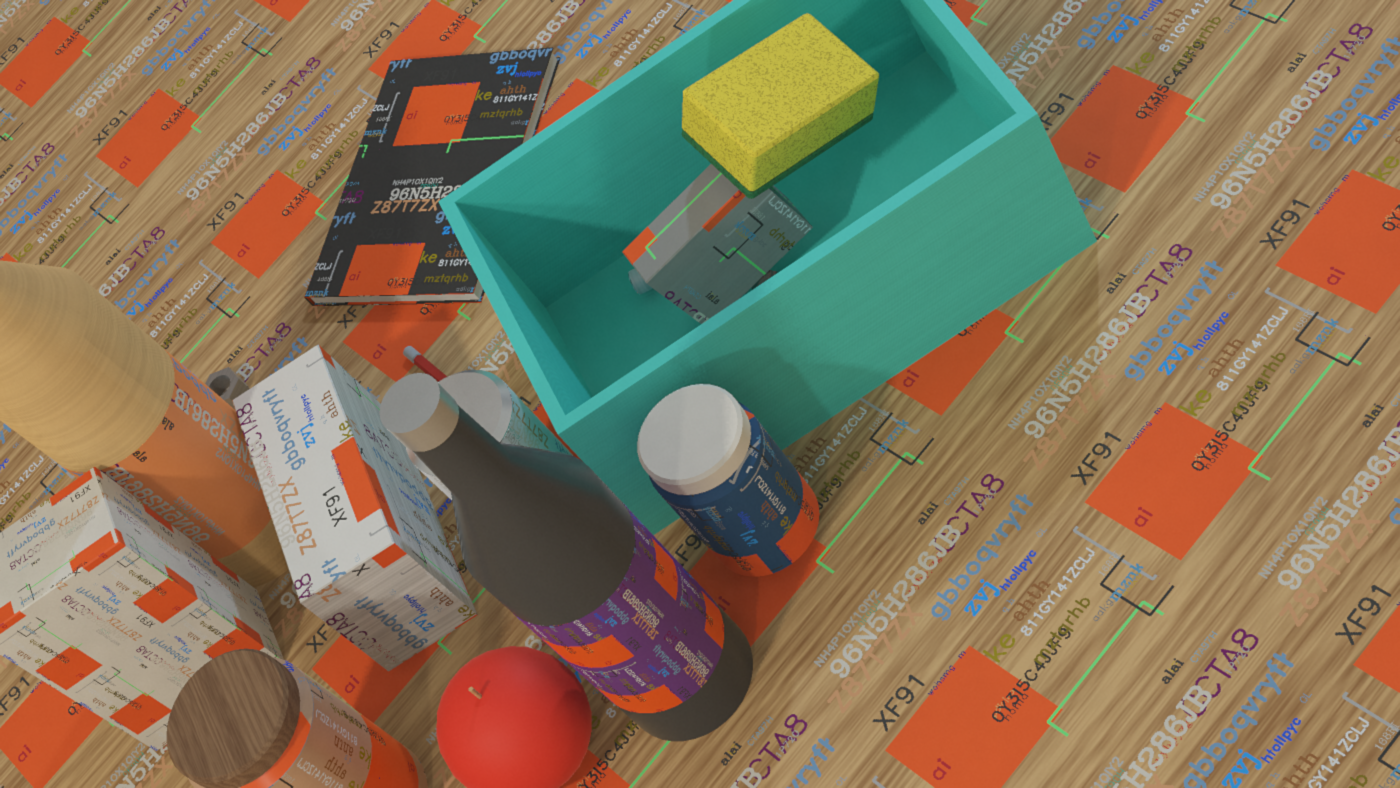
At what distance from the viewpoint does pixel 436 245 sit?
140.2cm

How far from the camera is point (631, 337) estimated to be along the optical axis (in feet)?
4.285

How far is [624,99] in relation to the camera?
1255 mm

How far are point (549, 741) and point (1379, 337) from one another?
18.69 inches

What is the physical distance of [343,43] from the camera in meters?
1.563

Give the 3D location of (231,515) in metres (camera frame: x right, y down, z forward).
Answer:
(-0.277, 0.072, 1.277)

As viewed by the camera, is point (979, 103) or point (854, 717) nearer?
point (854, 717)

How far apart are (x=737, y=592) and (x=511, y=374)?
0.773 feet

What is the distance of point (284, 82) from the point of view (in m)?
1.568

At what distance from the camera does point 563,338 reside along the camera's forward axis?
1328 millimetres

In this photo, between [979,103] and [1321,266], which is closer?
[1321,266]

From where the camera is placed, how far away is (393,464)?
1275mm

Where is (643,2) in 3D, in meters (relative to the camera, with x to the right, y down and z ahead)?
(-0.038, -0.264, 1.456)

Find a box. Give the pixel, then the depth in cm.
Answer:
[119, 605], 119.9 cm

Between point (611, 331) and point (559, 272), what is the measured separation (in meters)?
0.052

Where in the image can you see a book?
[419,165]

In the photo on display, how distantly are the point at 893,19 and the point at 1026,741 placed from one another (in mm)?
459

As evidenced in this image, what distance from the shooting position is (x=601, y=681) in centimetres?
109.4

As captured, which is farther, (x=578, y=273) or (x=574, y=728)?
(x=578, y=273)
